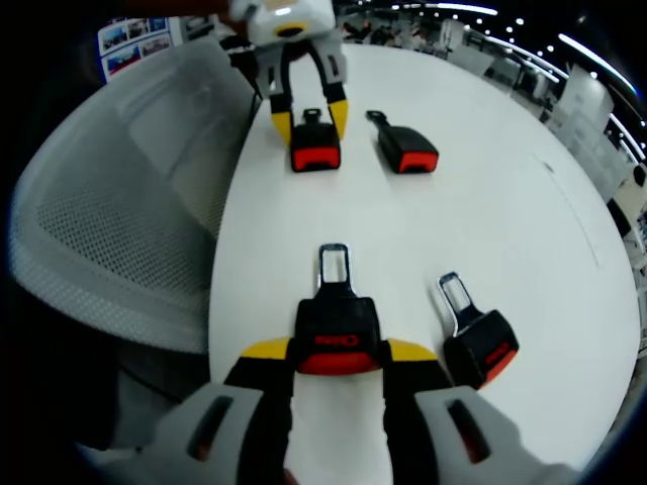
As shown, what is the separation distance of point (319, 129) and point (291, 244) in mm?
129

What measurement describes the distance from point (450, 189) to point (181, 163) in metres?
0.280

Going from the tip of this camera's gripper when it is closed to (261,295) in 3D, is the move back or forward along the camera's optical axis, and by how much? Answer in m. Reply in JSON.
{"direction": "forward", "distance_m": 0.020}

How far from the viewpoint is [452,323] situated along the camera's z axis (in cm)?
13.1

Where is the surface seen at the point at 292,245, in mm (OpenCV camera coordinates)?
(-30, -2, 165)

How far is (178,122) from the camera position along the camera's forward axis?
0.497ft

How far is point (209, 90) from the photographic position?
0.649ft

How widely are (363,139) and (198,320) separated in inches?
10.20

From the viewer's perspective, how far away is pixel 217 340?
0.418 feet

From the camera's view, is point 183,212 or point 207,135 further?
point 207,135

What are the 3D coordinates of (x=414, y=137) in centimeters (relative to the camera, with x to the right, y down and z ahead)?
(9.0, -11.7, 19.4)

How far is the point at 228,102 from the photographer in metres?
0.247

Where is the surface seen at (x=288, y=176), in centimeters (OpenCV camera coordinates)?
(-4.3, -7.2, 20.6)

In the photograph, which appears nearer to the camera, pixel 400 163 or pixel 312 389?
pixel 312 389

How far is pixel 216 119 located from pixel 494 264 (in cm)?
36.4

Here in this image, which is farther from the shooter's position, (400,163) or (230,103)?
(230,103)

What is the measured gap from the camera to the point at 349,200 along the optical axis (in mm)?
188

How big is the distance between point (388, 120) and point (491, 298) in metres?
0.272

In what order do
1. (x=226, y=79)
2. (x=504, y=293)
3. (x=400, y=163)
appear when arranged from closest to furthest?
(x=504, y=293)
(x=400, y=163)
(x=226, y=79)

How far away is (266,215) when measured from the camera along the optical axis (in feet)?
0.593

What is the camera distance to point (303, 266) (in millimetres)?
156

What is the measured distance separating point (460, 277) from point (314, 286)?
0.380 ft

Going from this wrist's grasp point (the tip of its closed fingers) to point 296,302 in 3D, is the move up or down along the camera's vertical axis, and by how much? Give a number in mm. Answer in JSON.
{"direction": "up", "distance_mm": 24}

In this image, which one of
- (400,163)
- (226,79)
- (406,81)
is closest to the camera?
(400,163)

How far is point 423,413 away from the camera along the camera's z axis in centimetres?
4.5

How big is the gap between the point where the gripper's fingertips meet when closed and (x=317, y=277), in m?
0.050

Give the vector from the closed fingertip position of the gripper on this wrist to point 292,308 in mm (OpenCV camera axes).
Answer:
(-30, -20, 15)
